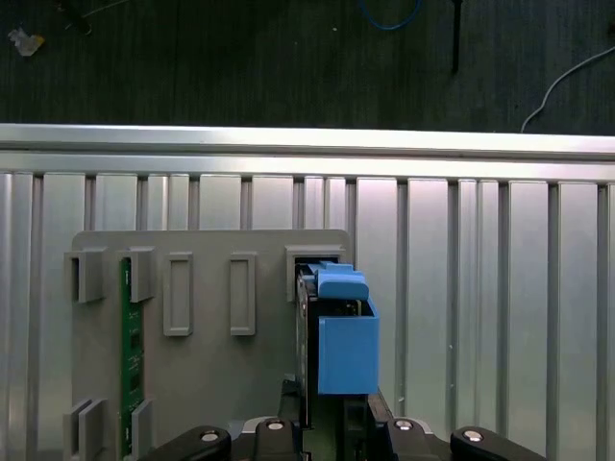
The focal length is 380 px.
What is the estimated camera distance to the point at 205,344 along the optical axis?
279 mm

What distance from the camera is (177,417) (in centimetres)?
27.9

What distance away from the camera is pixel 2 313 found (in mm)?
282

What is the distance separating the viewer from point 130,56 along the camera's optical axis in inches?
42.69

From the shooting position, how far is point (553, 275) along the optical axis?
295 millimetres

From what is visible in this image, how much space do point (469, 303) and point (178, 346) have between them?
0.223 m

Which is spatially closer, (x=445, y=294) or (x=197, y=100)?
(x=445, y=294)

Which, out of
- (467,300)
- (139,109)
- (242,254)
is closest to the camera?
(242,254)

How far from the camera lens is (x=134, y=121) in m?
1.084

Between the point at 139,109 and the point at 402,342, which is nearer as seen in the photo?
the point at 402,342

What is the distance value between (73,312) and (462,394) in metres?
0.300

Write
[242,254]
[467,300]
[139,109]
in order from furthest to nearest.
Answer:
[139,109], [467,300], [242,254]

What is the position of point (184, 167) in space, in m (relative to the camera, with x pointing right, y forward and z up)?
(-0.094, 0.288, 0.051)

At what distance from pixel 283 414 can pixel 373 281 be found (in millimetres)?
176

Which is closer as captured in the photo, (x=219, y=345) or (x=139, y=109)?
(x=219, y=345)

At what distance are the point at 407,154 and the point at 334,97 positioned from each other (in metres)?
0.876

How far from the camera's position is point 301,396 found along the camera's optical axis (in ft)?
0.439

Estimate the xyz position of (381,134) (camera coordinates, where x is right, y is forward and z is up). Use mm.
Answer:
(56, 292, 77)

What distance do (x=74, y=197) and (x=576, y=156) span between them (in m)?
0.390

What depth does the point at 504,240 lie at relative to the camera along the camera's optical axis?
0.971 feet

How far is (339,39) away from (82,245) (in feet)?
3.436

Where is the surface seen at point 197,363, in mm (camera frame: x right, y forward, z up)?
(-81, 279, -94)

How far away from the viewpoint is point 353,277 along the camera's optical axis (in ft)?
0.421
